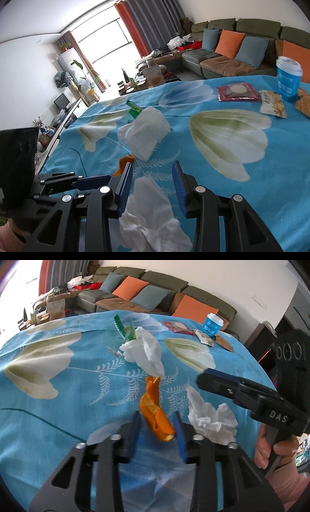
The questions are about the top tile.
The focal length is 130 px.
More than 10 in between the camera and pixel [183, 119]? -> No
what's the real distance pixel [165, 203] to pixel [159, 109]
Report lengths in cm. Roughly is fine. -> The vector from pixel [165, 203] to pixel [159, 109] has a length of 17 cm.
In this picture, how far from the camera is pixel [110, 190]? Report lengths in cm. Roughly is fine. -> The camera sees pixel [110, 190] at a depth of 7 cm.
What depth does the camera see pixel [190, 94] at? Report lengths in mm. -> From the viewpoint of this photo, pixel [190, 94] is 238 mm away.
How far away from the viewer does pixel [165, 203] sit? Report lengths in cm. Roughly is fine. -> The distance from the camera to pixel [165, 203] is 11 cm.
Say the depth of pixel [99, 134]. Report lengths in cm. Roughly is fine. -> Seen from the camera, pixel [99, 134] lies at a depth of 25 cm.
